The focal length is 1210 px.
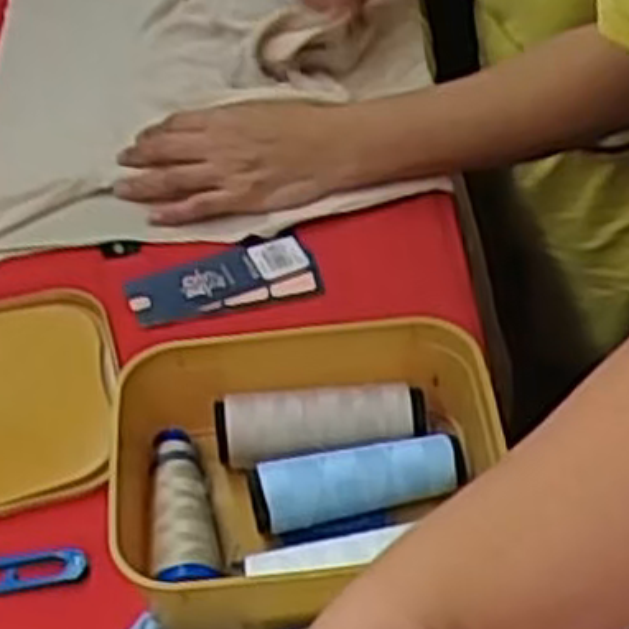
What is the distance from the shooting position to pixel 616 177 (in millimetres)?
966

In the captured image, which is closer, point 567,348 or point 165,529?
point 165,529

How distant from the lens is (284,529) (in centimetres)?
63.2

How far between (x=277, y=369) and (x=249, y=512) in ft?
0.265

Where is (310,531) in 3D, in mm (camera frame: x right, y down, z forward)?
(-2, 114, 632)

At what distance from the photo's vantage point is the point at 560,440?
0.372m

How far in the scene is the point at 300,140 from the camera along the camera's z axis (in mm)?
837

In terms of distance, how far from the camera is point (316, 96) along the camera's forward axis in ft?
2.864

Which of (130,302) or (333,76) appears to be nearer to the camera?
(130,302)

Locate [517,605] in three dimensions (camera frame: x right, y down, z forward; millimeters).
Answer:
(60, 86, 352)

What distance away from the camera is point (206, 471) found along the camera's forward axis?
0.679 meters

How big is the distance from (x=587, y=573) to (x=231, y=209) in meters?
0.514

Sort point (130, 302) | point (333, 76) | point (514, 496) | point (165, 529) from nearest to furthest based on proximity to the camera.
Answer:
point (514, 496)
point (165, 529)
point (130, 302)
point (333, 76)

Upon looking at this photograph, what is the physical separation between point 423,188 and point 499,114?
73 millimetres

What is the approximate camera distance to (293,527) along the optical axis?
2.075 feet

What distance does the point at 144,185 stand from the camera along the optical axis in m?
0.840

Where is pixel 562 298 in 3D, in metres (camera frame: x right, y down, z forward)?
(0.215, -0.013, 1.047)

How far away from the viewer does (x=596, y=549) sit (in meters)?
0.351

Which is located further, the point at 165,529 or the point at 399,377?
the point at 399,377

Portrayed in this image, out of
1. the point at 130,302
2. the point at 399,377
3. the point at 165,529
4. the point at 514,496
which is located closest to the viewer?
the point at 514,496

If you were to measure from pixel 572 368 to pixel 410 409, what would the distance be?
1.392 feet

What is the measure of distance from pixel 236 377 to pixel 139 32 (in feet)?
1.386

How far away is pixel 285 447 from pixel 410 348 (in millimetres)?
88
